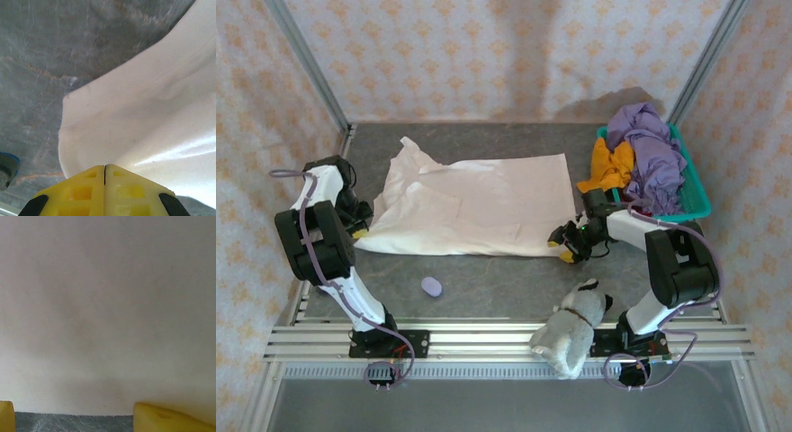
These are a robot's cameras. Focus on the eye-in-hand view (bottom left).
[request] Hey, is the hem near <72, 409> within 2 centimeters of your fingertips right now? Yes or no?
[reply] No
